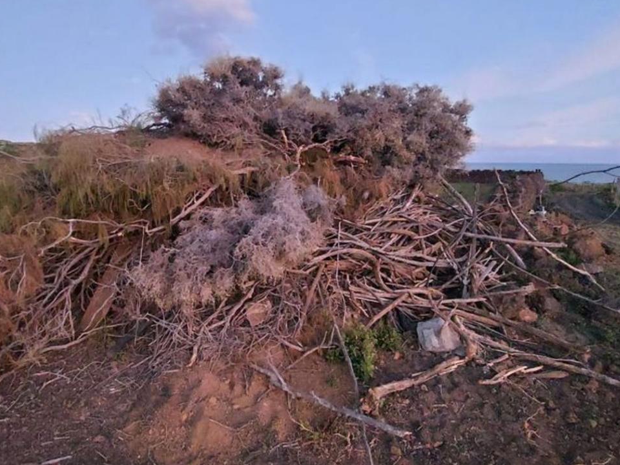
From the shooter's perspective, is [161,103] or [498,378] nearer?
[498,378]

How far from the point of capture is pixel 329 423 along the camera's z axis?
3.32 meters

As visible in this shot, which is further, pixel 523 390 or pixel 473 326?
pixel 473 326

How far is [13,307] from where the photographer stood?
3966mm

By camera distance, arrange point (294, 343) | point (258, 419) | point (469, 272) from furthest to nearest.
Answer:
point (469, 272) → point (294, 343) → point (258, 419)

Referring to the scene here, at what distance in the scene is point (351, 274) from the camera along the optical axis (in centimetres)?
484

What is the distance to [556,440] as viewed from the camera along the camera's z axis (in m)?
3.35

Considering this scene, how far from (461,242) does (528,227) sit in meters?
1.22

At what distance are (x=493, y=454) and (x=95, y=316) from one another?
3629 mm

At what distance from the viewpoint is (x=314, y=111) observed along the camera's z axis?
556cm

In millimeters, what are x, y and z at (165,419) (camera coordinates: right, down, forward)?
(-1090, 1403, 3345)

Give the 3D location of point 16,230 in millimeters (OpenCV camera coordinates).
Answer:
(-2808, -23, 4171)

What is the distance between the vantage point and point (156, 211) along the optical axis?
4.46 metres

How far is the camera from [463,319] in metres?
4.62

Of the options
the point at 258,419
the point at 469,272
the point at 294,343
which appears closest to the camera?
the point at 258,419

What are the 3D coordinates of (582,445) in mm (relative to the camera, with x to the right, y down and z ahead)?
(1905, 1491, 3316)

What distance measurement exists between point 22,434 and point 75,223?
6.33ft

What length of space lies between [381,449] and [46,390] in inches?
109

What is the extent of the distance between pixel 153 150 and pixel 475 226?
154 inches

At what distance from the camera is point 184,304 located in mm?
3921

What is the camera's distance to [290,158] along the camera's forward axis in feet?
17.4

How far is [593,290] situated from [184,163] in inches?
183

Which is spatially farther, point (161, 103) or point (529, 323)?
point (161, 103)
